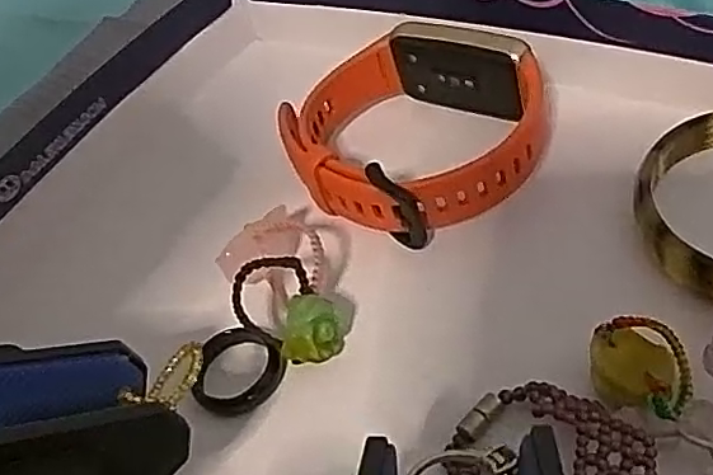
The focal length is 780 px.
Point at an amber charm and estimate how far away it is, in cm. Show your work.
Location: (636, 368)
Edges: (588, 352), (691, 376)
Size in pixels = sqrt((691 - 588)**2 + (376 - 352)**2) = 106 px
Real size ~ 2.1 cm
Depth = focal length * real size / size in pixels = 780 * 2.1 / 106 = 15.5 cm
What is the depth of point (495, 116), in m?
0.215
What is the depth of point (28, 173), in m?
0.209
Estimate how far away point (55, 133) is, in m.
0.216
